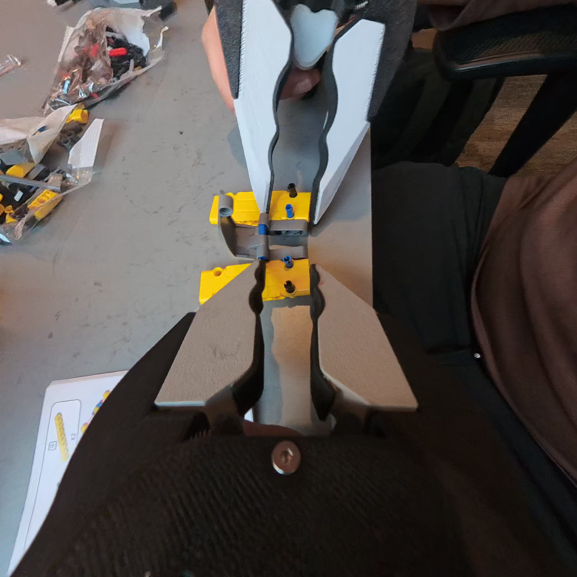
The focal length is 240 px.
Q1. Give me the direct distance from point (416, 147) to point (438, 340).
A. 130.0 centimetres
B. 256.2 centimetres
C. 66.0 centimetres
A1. C

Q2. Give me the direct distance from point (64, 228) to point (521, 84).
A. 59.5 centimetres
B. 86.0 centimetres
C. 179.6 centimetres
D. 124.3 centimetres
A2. C

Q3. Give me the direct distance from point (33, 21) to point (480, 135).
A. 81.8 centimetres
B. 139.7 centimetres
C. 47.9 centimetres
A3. B

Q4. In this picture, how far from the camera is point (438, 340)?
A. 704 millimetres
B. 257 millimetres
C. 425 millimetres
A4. B

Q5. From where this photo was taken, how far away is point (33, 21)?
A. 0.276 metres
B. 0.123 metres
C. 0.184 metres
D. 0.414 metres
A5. A

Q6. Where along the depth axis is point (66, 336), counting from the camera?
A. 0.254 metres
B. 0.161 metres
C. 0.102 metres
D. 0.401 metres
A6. B

